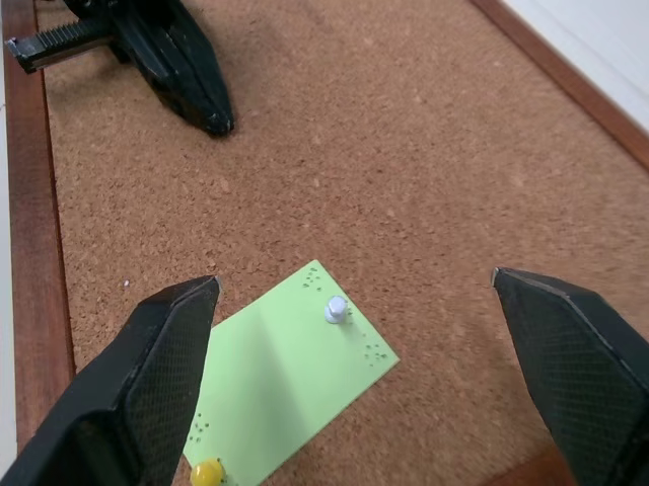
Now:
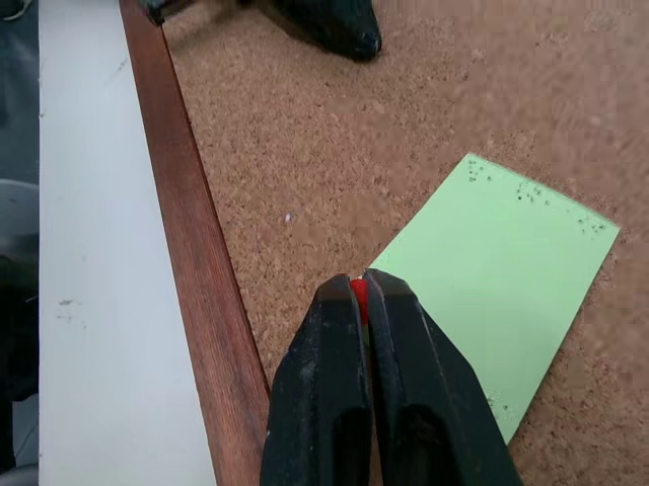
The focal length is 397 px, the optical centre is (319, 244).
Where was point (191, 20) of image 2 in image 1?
[73, 73]
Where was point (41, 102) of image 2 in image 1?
out of view
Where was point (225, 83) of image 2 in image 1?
[95, 145]
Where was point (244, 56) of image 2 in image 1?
[117, 118]
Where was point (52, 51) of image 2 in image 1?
out of view
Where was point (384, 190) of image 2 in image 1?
[212, 263]
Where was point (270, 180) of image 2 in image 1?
[118, 246]
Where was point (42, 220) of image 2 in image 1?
out of view
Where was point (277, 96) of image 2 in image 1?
[139, 164]
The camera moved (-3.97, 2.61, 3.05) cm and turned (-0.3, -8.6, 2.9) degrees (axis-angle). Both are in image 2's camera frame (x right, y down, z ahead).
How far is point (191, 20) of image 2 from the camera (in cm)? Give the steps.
Same point in image 1: (73, 73)
Lens distortion: small
With the camera's turn undone = (73, 73) rotated by (0.3, 8.6, -2.9) degrees = (141, 94)
Shift in y = 94 - 20 = 74 px
Pixels from centre = 94 - 244 = -150 px
Depth = (focal length * move down - pixels from centre * move ahead) / shift = (397 * 2.61 - (-150) * 3.05) / 74 = (1036.17 - (-457.5)) / 74 = 1493.67 / 74 = 20.2 cm
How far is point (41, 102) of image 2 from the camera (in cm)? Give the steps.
Same point in image 1: out of view, so can't triangulate
Estimated depth: about 19.8 cm
